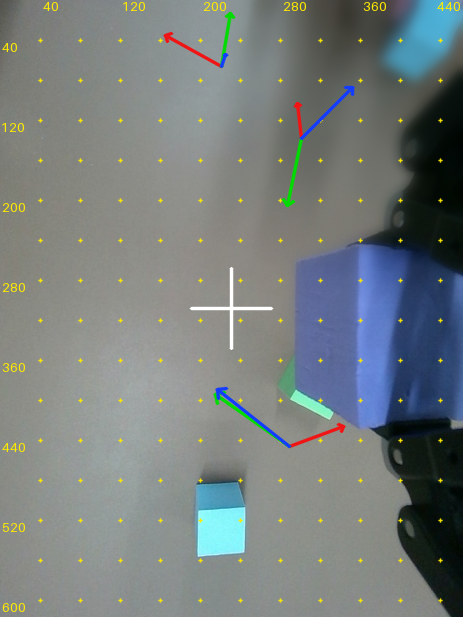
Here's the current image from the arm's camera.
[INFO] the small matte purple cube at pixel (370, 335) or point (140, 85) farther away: point (140, 85)
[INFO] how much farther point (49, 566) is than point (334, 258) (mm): 355
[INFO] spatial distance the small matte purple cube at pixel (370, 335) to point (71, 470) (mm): 494
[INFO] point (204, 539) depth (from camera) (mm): 453
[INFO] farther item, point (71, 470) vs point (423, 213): point (71, 470)
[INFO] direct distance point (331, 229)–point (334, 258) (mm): 410
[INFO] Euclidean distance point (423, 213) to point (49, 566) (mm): 607
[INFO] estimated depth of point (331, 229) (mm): 518
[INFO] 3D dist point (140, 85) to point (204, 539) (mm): 571
